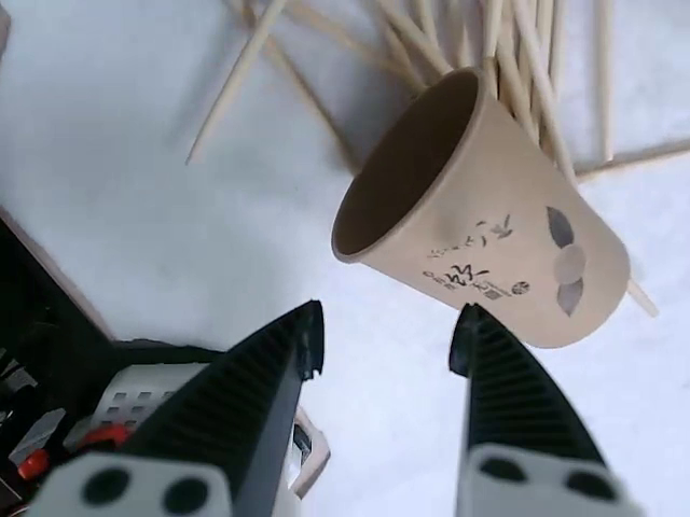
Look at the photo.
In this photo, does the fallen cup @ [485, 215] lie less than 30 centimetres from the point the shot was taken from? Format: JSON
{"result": true}
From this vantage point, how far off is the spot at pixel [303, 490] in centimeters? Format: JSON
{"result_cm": 25.9}
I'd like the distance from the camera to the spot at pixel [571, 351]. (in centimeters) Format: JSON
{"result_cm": 24.1}
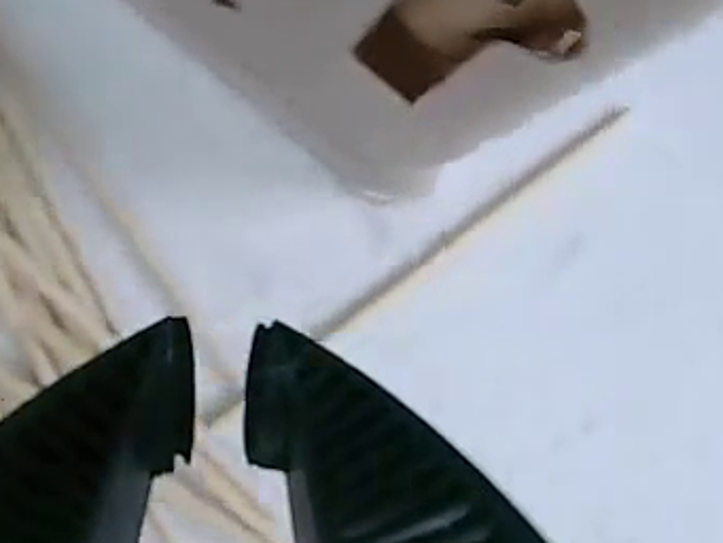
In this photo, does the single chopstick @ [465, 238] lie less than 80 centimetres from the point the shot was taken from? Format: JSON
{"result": true}
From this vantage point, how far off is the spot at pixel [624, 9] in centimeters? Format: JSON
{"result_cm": 18.9}
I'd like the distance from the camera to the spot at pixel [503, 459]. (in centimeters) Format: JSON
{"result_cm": 31.5}
